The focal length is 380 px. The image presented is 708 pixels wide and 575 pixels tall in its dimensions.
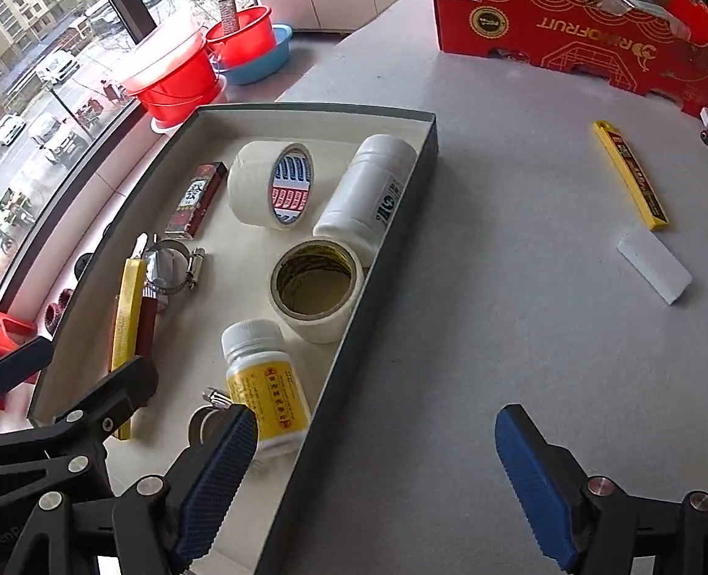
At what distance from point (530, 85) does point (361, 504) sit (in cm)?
33.0

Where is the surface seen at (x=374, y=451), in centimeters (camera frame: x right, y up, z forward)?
(1.0, -8.0, 17.2)

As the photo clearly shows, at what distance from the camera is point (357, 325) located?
173mm

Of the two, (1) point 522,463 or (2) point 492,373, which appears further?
(2) point 492,373

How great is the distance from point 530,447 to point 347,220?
0.131 metres

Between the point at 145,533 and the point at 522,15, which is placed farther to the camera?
the point at 522,15

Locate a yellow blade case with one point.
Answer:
(631, 175)

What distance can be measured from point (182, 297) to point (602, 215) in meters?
0.275

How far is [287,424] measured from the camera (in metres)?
0.151

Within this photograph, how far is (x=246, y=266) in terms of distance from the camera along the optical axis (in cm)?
23.0

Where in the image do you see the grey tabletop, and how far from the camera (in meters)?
(433, 380), 0.181 meters

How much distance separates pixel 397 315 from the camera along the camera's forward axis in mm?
201

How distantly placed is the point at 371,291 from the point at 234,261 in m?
0.101

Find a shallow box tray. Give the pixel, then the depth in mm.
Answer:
(372, 282), 177 mm

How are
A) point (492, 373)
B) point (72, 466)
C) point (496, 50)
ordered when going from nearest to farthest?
point (72, 466)
point (492, 373)
point (496, 50)

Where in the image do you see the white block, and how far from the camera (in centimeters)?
[654,265], 16.7 centimeters

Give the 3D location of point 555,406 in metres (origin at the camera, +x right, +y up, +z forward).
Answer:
(0.099, -0.058, 0.161)

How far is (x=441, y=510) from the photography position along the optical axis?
0.152 metres

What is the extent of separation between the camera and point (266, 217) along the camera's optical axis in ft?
0.670

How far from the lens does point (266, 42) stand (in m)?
1.222

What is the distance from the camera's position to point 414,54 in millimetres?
311
